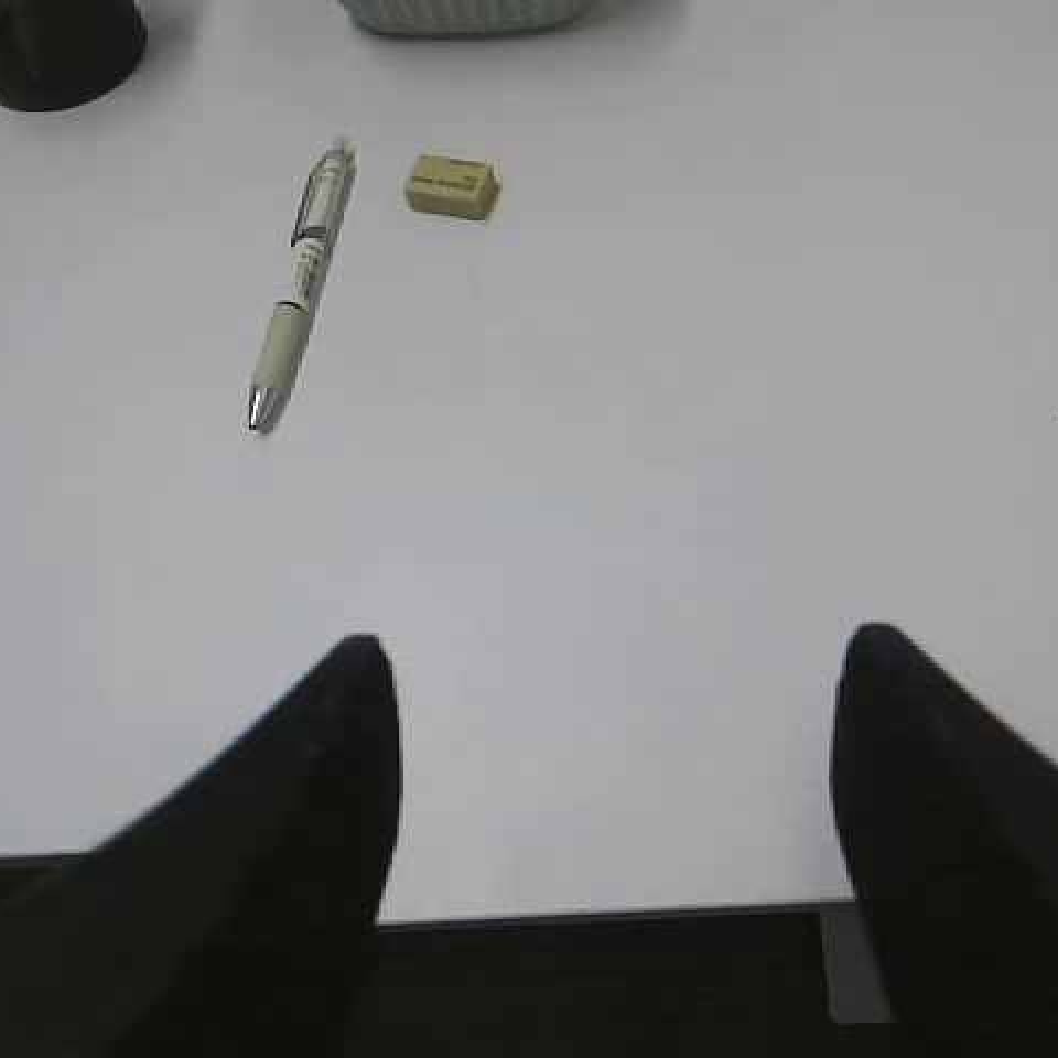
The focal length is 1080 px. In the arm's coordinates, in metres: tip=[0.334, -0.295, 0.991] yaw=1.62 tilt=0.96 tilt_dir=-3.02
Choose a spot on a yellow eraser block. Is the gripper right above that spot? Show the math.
Yellow eraser block: at (446, 186)
Where the gripper would land: (689, 953)
Offset right in the image ≈ -0.083 m
Offset up in the image ≈ 0.283 m
Image right, in the arm's axes = (cos(yaw), sin(yaw)) = (cos(1.62), sin(1.62)) = (-0.049, 0.999)
Image up, in the arm's axes = (-sin(yaw), cos(yaw)) = (-0.999, -0.049)
Move = offset right × image right + offset up × image up = -0.083 × (-0.049, 0.999) + 0.283 × (-0.999, -0.049) = (-0.279, -0.097) m
New position = tip + move = (0.334, -0.295) + (-0.279, -0.097) = (0.055, -0.392) m
Distance to move = √((-0.279)² + (-0.097)²) = 0.295 m
Lined up (within 0.02 m)? 0.295 ≥ 0.02, so no
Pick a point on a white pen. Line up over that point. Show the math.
White pen: at (329, 181)
Where the gripper would land: (689, 953)
Offset right in the image ≈ -0.133 m
Offset up in the image ≈ 0.295 m
Image right, in the arm's axes = (cos(yaw), sin(yaw)) = (cos(1.62), sin(1.62)) = (-0.049, 0.999)
Image up, in the arm's axes = (-sin(yaw), cos(yaw)) = (-0.999, -0.049)
Move = offset right × image right + offset up × image up = -0.133 × (-0.049, 0.999) + 0.295 × (-0.999, -0.049) = (-0.288, -0.147) m
New position = tip + move = (0.334, -0.295) + (-0.288, -0.147) = (0.046, -0.442) m
Distance to move = √((-0.288)² + (-0.147)²) = 0.323 m
Lined up to begin with (within 0.02 m)? 0.323 ≥ 0.02, so no
